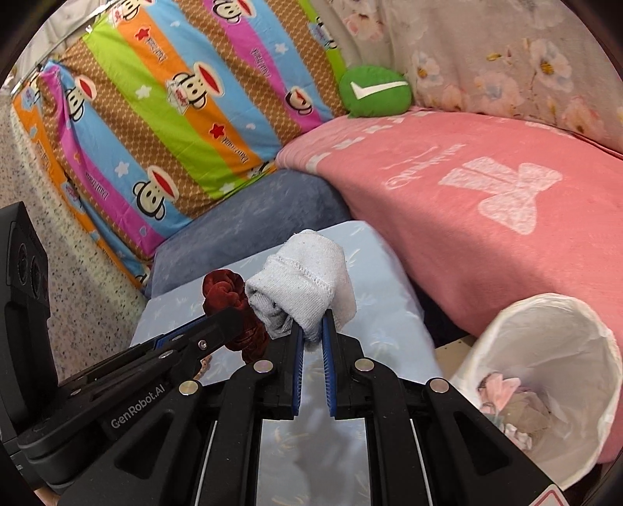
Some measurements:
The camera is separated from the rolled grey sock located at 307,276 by 116 mm.
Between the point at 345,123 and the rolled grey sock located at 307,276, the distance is 1077 mm.
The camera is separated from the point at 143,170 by 721 mm.
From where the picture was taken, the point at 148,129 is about 645 mm away.
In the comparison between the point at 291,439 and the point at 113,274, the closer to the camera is the point at 291,439.
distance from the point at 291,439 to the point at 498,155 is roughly 670 mm
